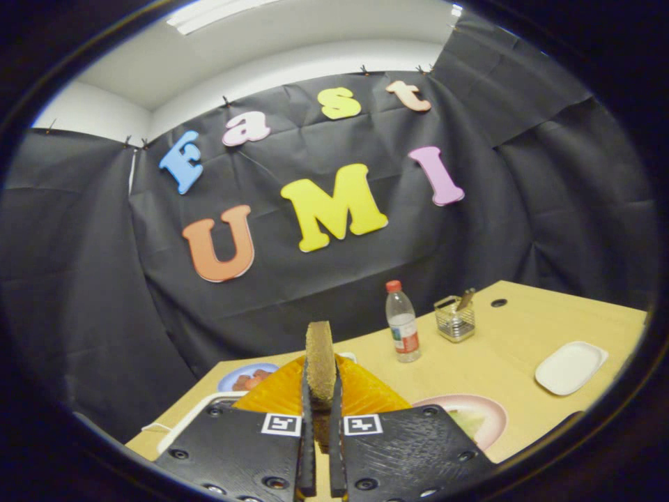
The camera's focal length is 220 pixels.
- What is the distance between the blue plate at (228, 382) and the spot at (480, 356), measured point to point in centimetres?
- ~67.1 cm
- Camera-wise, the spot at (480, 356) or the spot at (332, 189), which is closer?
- the spot at (480, 356)
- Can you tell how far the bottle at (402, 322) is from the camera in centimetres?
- ~44.1 cm
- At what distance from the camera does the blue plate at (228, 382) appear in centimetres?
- ~49.6 cm
